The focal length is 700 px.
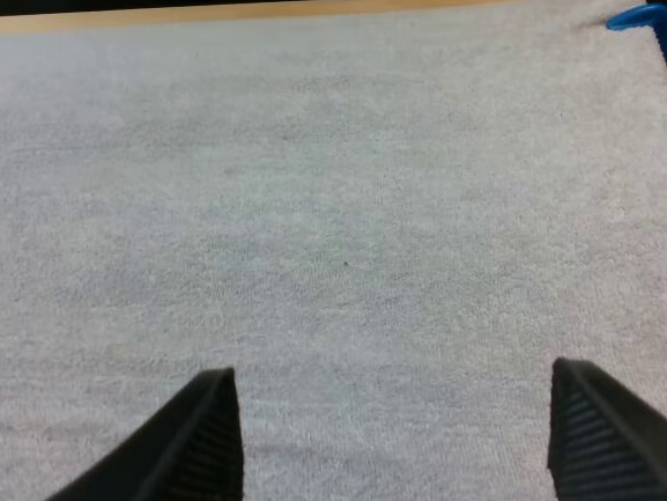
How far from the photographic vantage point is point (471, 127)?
1.732 feet

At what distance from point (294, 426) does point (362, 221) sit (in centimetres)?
15.8

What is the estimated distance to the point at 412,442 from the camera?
0.35 metres

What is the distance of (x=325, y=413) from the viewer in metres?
0.37

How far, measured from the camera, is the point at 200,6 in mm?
726

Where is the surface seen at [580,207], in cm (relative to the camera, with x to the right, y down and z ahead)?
(15.9, -2.8, 45.2)

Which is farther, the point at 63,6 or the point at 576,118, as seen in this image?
the point at 63,6

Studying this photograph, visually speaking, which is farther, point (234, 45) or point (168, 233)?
point (234, 45)

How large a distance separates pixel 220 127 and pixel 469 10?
0.26 m

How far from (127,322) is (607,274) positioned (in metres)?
0.29

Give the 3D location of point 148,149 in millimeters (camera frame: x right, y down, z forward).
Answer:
(-145, -79, 561)

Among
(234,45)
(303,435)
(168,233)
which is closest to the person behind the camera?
(303,435)

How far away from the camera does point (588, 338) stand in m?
0.38

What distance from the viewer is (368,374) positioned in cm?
38.0

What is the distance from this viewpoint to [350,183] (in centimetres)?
49.9

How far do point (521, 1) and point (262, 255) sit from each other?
371mm

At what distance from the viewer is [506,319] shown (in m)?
0.39

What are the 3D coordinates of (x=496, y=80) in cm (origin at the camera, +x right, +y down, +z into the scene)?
(13.1, -13.7, 56.8)

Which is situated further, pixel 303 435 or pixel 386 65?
pixel 386 65

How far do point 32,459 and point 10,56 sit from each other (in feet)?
1.56

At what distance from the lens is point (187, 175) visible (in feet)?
1.74

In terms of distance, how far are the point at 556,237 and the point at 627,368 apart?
102mm

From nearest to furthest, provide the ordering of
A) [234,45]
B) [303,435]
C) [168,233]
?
[303,435] < [168,233] < [234,45]
